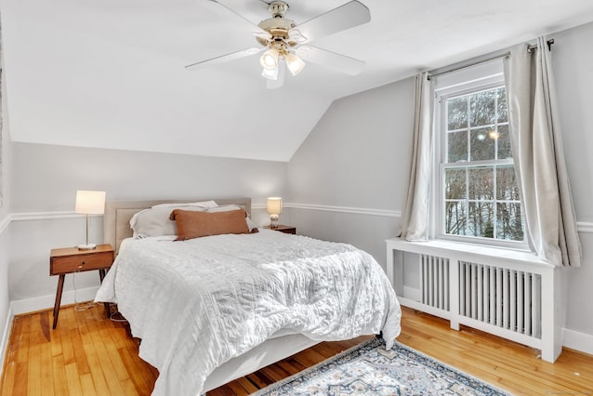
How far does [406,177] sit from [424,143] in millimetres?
377

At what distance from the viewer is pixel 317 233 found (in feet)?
14.7

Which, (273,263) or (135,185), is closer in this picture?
(273,263)

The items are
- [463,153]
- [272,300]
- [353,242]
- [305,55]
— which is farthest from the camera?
[353,242]

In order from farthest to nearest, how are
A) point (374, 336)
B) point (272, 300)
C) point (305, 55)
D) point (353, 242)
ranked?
point (353, 242) > point (374, 336) > point (305, 55) > point (272, 300)

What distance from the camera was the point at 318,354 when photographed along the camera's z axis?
7.55 feet

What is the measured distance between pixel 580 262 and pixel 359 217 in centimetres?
205

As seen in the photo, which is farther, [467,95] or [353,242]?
[353,242]

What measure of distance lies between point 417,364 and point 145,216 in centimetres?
272

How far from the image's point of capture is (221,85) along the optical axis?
3.29 meters

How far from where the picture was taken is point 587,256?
7.54 feet

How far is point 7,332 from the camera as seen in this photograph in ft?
8.09

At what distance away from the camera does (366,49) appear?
2.65 m

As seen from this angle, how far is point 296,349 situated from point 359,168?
7.78 ft

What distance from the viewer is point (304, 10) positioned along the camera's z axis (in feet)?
6.75

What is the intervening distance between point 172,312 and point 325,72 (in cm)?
258

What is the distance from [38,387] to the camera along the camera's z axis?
189 cm

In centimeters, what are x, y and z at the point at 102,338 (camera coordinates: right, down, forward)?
(-153, 112, 252)

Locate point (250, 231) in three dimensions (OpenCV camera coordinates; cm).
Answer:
(-51, 37, 353)

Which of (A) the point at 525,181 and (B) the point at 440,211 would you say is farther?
(B) the point at 440,211

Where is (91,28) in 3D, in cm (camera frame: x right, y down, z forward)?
(-143, -119, 222)

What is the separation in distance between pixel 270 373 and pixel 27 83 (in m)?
2.91

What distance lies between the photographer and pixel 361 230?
3840mm
